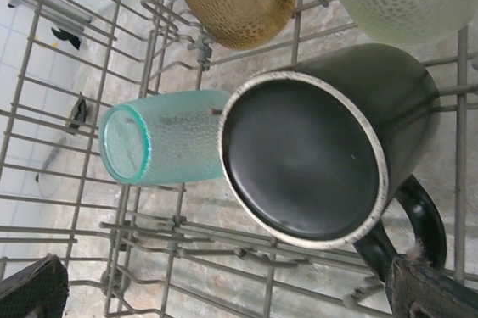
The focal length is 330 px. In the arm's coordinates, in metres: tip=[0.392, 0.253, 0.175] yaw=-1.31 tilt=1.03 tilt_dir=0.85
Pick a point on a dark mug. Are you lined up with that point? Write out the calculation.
Dark mug: at (326, 135)
Going straight down, the gripper lands at: (400, 270)
Gap right in the image: about 0.018 m (measured parallel to the ground, though from here the point appears left of the landing spot)
Gap up in the image: about 0.049 m
Image right, in the arm's axes = (cos(yaw), sin(yaw)) = (cos(-1.31), sin(-1.31)) = (0.258, -0.966)
Image up, in the arm's axes = (-sin(yaw), cos(yaw)) = (0.966, 0.258)
Move = gap right * image right + gap up * image up = 0.018 * (0.258, -0.966) + 0.049 * (0.966, 0.258) = (0.052, -0.005) m
Goal = tip + move = (0.392, 0.253) + (0.052, -0.005) = (0.444, 0.248) m
Distance to move = sqrt(0.052^2 + (-0.005)^2) = 0.052 m
Lined up (within 0.02 m)? 0.052 >= 0.02, so no
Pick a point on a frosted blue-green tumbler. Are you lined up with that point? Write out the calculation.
Frosted blue-green tumbler: at (158, 139)
Going straight down, the gripper lands at: (400, 270)
Gap right in the image: about -0.095 m
Gap up in the image: about 0.079 m
Image right, in the arm's axes = (cos(yaw), sin(yaw)) = (cos(-1.31), sin(-1.31)) = (0.258, -0.966)
Image up, in the arm's axes = (-sin(yaw), cos(yaw)) = (0.966, 0.258)
Move = gap right * image right + gap up * image up = -0.095 * (0.258, -0.966) + 0.079 * (0.966, 0.258) = (0.052, 0.112) m
Goal = tip + move = (0.392, 0.253) + (0.052, 0.112) = (0.444, 0.365) m
Distance to move = sqrt(0.052^2 + 0.112^2) = 0.123 m
Lined up (within 0.02 m)? 0.123 >= 0.02, so no
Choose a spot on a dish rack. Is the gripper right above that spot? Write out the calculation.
Dish rack: at (178, 238)
Going straight down, the gripper lands at: (400, 270)
Gap right in the image: about -0.171 m
Gap up in the image: about 0.027 m
Image right, in the arm's axes = (cos(yaw), sin(yaw)) = (cos(-1.31), sin(-1.31)) = (0.258, -0.966)
Image up, in the arm's axes = (-sin(yaw), cos(yaw)) = (0.966, 0.258)
Move = gap right * image right + gap up * image up = -0.171 * (0.258, -0.966) + 0.027 * (0.966, 0.258) = (-0.018, 0.172) m
Goal = tip + move = (0.392, 0.253) + (-0.018, 0.172) = (0.374, 0.425) m
Distance to move = sqrt((-0.018)^2 + 0.172^2) = 0.173 m
Lined up (within 0.02 m)? 0.173 >= 0.02, so no
